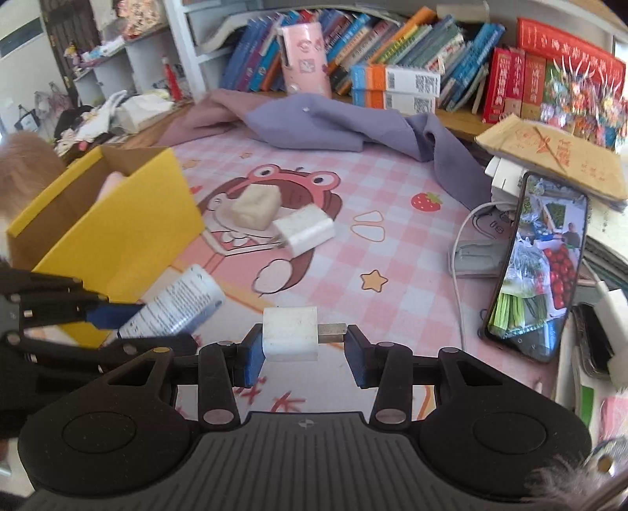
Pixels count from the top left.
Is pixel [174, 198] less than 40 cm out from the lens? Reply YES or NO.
YES.

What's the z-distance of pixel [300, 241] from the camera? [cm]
28.2 cm.

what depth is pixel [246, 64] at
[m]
0.568 m.

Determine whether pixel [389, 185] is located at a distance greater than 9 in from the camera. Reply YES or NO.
YES.

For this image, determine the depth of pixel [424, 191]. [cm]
34.3 cm.

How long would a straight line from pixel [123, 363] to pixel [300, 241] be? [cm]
20.1 cm.

